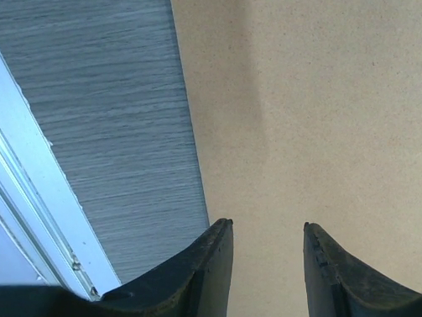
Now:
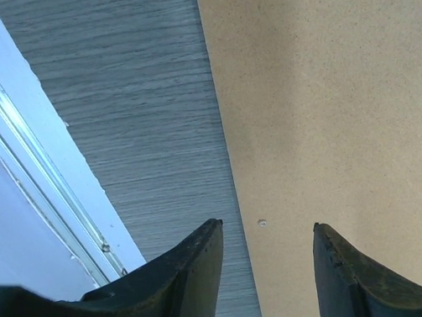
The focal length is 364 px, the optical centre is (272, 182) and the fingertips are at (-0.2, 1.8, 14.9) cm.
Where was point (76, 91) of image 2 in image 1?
[63, 113]
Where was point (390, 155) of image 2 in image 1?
[342, 174]
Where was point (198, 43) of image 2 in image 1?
[176, 75]
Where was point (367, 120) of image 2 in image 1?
[322, 143]
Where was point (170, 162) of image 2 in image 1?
[146, 179]
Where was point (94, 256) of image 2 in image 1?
[63, 275]
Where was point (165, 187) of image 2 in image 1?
[141, 203]
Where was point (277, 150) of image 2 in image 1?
[244, 169]
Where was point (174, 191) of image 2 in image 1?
[149, 207]
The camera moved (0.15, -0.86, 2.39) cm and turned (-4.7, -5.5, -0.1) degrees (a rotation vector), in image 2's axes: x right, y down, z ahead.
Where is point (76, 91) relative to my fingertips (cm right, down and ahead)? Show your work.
Match in image 1: (63, 113)
Lens distortion: small
With the camera's turn undone = (63, 113) rotated by (4.7, 5.5, 0.1) degrees = (104, 85)
Parallax in x = 104 − 76 = 28 px
Pixels from centre = 104 − 272 = -168 px
Depth = (focal length × move right − pixels from centre × move ahead) ÷ parallax = (364 × 0.15 − (-168) × 2.39) ÷ 28 = (54.6 − (-401.52)) ÷ 28 = 456.12 ÷ 28 = 16.3 cm
Right of the camera = (x − centre x) × depth ÷ focal length = (76 − 272) × 16.3 ÷ 364 = -8.8 cm
Down from the camera = (y − centre y) × depth ÷ focal length = (91 − 182) × 16.3 ÷ 364 = -4.1 cm
From the fingertips = (right, down, depth) − fingertips = (-8.8, -4.1, 16.3) − (-0.2, 1.8, 14.9) = (-8.6, -5.9, 1.4) cm
Is that point where the fingertips would close? no
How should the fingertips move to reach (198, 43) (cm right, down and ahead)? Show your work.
Match in image 1: (176, 75)
Lens distortion: small
With the camera's turn undone = (176, 75) rotated by (4.7, 5.5, 0.1) degrees = (211, 44)
Parallax in x = 211 − 198 = 13 px
Pixels from centre = 211 − 272 = -61 px
Depth = (focal length × move right − pixels from centre × move ahead) ÷ parallax = (364 × 0.15 − (-61) × 2.39) ÷ 13 = (54.6 − (-145.79)) ÷ 13 = 200.39 ÷ 13 = 15.4 cm
Right of the camera = (x − centre x) × depth ÷ focal length = (198 − 272) × 15.4 ÷ 364 = -3.1 cm
Down from the camera = (y − centre y) × depth ÷ focal length = (43 − 182) × 15.4 ÷ 364 = -5.9 cm
From the fingertips = (right, down, depth) − fingertips = (-3.1, -5.9, 15.4) − (-0.2, 1.8, 14.9) = (-2.9, -7.7, 0.5) cm
Is that point where the fingertips would close? no
